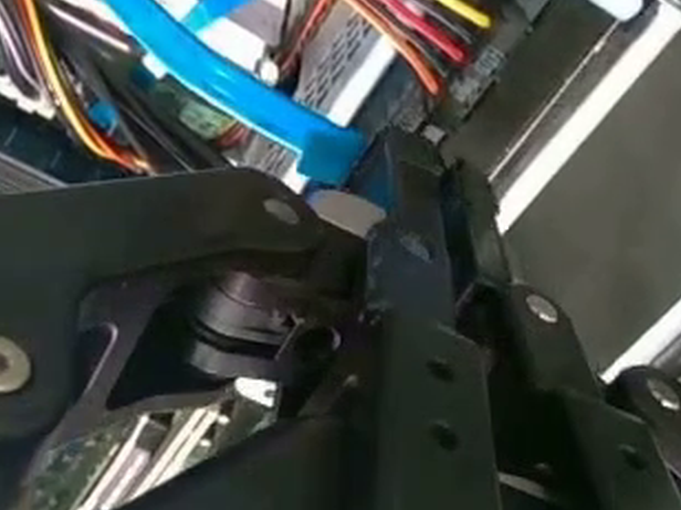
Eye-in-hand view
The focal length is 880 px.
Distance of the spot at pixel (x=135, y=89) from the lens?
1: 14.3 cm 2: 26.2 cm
2
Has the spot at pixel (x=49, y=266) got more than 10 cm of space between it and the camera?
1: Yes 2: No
2
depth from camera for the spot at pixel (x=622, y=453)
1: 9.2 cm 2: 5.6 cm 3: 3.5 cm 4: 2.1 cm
1
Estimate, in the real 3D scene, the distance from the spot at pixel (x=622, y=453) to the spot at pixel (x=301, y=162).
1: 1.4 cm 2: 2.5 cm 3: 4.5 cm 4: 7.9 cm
4
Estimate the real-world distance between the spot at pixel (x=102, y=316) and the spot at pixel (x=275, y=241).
2.4 cm
